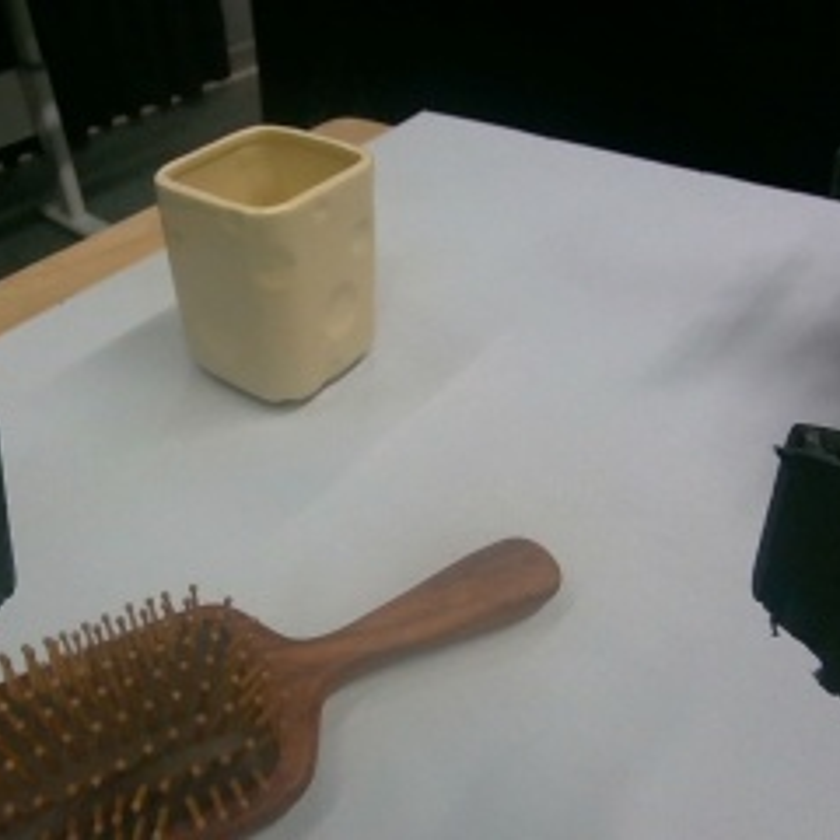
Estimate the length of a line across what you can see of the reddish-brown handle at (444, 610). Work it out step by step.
Real span ≈ 10.2 cm
Edges: (311, 678), (552, 557)
Span in the image = √((552 - 311)² + (678 - 557)²) = 270 px
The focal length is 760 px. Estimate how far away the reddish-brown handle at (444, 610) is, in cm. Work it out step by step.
Depth = focal length · real span / span in the image = 760 · 10.2 / 270 = 28.7 cm
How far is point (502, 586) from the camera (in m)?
0.280
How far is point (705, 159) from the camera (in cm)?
73.9
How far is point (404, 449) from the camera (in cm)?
36.5
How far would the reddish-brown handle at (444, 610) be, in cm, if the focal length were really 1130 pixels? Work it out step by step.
Depth = focal length · real span / span in the image = 1130 · 10.2 / 270 = 42.7 cm
